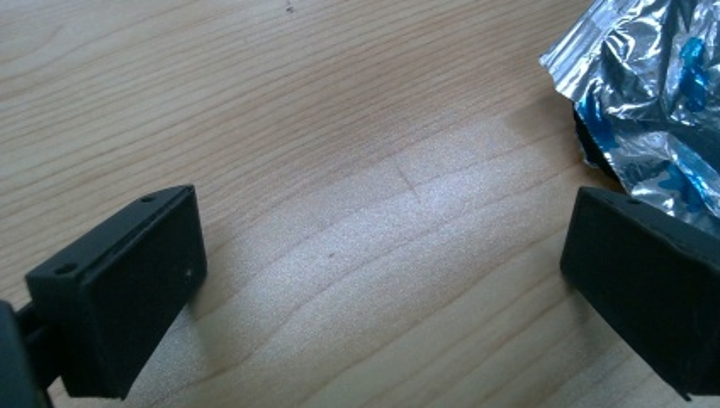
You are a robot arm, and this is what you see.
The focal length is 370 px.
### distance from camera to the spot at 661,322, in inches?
Around 2.5 in.

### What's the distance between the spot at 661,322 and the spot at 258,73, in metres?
About 0.124 m.

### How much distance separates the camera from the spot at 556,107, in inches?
That's 4.7 in.

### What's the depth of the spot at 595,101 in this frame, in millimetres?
105 mm or so.

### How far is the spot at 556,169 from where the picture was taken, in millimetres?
Close to 112 mm.

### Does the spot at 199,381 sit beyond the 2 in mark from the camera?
yes

